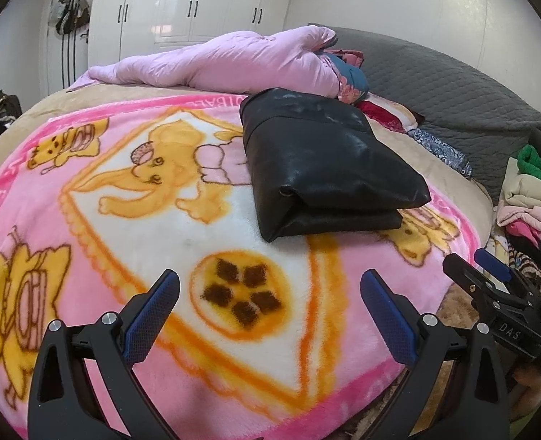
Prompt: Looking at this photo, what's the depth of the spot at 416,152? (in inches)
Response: 28.5 inches.

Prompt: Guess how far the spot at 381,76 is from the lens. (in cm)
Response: Maybe 114.8 centimetres.

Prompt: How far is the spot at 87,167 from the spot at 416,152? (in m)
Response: Just about 1.027 metres.

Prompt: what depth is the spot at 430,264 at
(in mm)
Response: Roughly 245 millimetres.

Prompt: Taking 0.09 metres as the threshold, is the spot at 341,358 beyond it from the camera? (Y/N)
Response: Y

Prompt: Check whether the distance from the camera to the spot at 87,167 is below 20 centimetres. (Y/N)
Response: N

